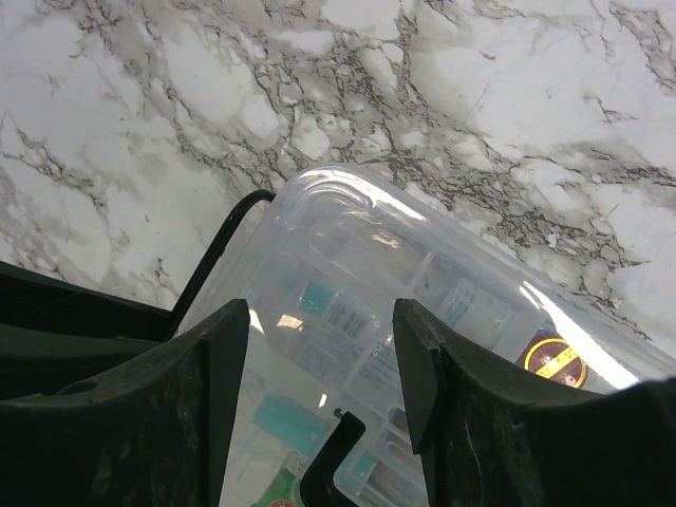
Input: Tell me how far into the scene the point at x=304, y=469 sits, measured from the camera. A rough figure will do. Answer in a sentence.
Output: The point at x=304, y=469 is at a depth of 0.16 metres.
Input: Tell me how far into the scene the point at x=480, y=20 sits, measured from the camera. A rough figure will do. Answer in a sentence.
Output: The point at x=480, y=20 is at a depth of 0.27 metres.
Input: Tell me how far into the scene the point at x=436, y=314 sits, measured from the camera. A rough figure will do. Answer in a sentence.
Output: The point at x=436, y=314 is at a depth of 0.15 metres.
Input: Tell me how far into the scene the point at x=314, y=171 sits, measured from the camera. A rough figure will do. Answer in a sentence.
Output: The point at x=314, y=171 is at a depth of 0.16 metres.
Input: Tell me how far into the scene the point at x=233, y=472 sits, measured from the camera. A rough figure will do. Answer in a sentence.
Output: The point at x=233, y=472 is at a depth of 0.17 metres.
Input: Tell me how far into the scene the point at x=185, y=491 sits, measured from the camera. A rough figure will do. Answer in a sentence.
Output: The point at x=185, y=491 is at a depth of 0.09 metres.
